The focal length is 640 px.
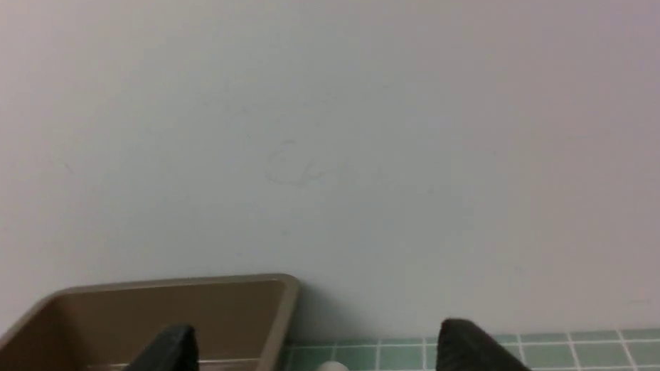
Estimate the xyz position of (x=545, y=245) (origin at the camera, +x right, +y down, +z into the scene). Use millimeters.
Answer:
(212, 60, 651)

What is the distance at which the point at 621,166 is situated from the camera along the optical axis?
61.0 cm

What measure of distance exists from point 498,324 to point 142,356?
2.107 feet

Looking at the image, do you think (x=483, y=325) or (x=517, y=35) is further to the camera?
(x=483, y=325)

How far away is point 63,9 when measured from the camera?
2.033 ft

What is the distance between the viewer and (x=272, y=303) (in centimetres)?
69.6

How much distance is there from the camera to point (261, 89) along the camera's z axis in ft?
2.050

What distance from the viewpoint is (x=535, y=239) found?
65.0 cm

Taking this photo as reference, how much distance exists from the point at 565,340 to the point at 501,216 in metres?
0.148

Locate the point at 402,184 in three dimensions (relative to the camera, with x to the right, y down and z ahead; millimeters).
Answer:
(72, -1, 645)

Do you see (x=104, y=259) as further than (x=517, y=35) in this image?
Yes

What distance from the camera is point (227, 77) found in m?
0.624

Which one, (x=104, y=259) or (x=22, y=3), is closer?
(x=22, y=3)

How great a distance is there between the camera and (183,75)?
0.630 meters

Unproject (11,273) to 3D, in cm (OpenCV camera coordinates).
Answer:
(-38.2, 10.5, 75.5)

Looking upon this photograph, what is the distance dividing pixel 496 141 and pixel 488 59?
0.255ft

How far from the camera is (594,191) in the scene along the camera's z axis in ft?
2.044

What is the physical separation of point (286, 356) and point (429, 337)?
15.9 cm

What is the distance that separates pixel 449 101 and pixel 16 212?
49.4cm

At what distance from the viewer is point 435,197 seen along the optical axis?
2.120 ft

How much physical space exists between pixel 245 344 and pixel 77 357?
20.8 cm
